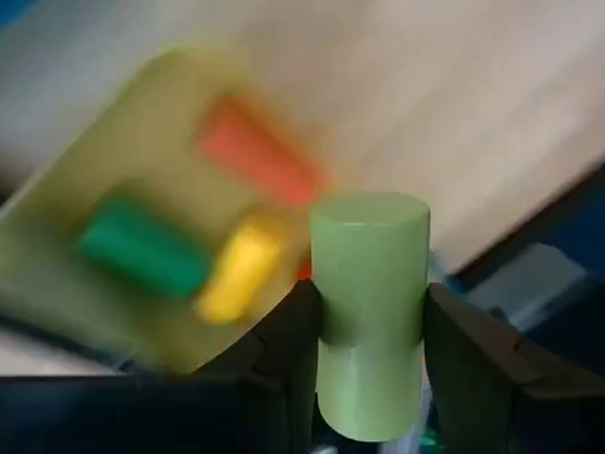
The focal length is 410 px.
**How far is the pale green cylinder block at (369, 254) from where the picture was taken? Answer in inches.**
I'd say 3.4 inches.

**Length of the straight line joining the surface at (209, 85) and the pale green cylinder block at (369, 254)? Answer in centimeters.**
My estimate is 14.6 centimeters.

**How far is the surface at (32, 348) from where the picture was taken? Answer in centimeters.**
The surface at (32, 348) sits about 25.9 centimeters away.

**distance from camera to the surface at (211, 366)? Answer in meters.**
It's roughly 0.064 meters from the lens.

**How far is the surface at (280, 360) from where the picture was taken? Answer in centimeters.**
The camera is 6.5 centimeters from the surface at (280, 360).

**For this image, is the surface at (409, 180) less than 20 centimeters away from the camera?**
no

